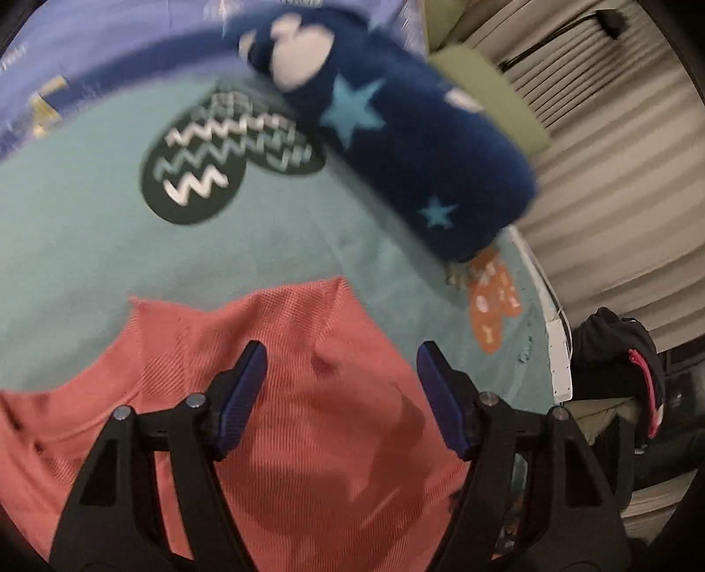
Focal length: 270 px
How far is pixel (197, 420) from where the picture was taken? ~2.5 inches
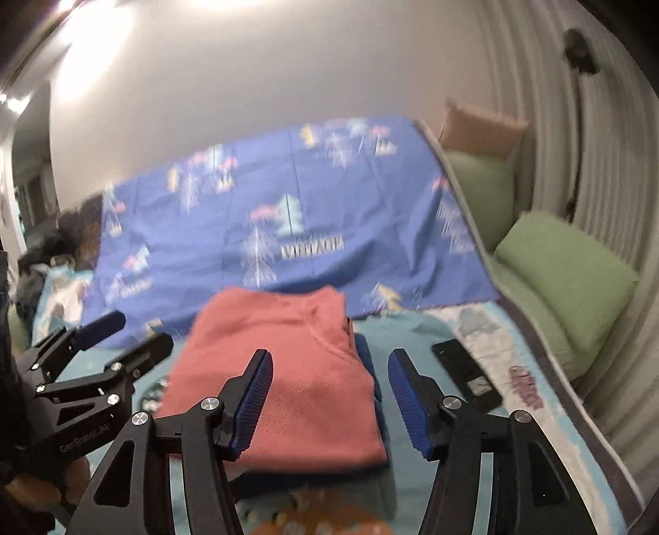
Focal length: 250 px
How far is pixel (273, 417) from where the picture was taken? ~7.0 inches
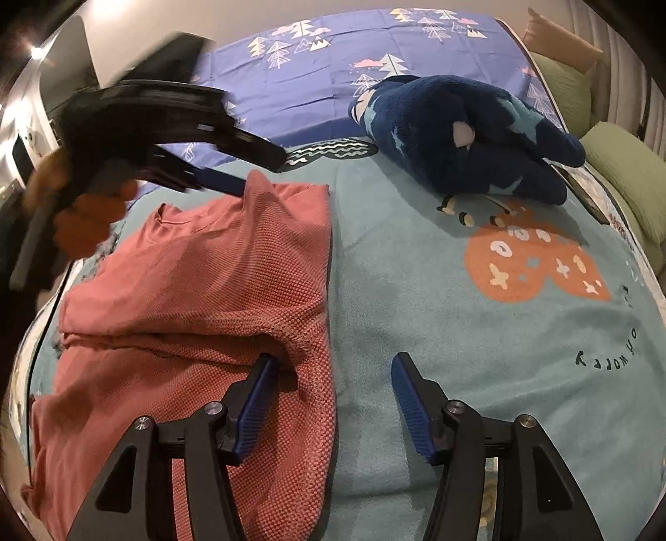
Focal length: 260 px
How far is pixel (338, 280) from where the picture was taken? ~6.3 inches
